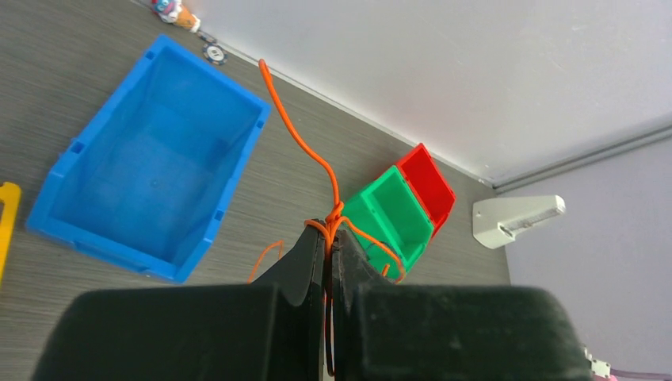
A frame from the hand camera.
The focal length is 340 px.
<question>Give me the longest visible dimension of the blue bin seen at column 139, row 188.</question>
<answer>About 9.8 inches.</answer>
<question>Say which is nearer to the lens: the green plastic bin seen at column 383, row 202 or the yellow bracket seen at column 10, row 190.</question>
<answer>The yellow bracket.</answer>
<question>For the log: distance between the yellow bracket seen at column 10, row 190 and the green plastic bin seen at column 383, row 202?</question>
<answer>About 21.2 inches.</answer>
